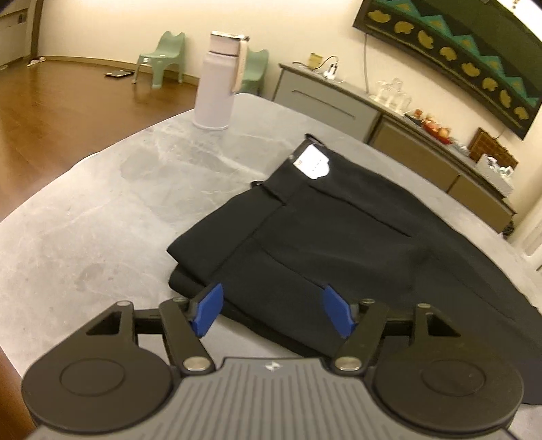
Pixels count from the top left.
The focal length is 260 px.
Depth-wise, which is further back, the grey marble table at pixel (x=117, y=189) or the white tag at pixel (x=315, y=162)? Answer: Looks like the white tag.
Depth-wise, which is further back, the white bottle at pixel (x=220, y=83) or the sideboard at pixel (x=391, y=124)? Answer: Looks like the sideboard.
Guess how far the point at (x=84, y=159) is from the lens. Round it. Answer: About 26 cm.
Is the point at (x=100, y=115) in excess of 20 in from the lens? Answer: yep
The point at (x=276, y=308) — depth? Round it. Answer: Depth: 18 cm.
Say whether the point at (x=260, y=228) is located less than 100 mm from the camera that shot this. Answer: nope
